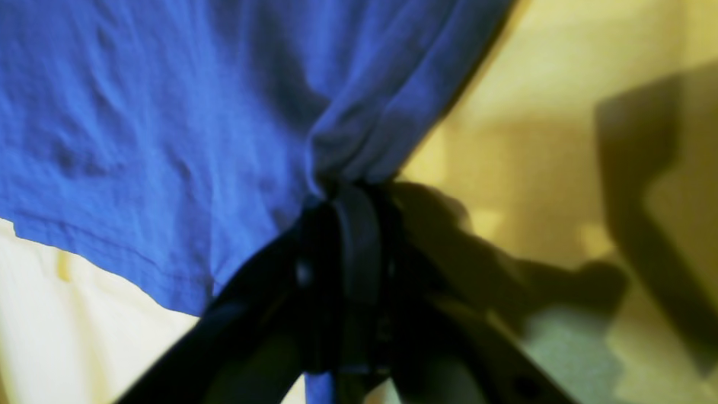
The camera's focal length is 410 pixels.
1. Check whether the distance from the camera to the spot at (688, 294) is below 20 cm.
Yes.
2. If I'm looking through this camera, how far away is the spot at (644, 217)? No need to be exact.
9 cm.
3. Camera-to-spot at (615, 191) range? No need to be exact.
9 cm.
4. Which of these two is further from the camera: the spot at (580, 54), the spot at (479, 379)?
The spot at (580, 54).
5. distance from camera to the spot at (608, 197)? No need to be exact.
9 cm.
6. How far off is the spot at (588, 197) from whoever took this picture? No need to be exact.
9 cm.
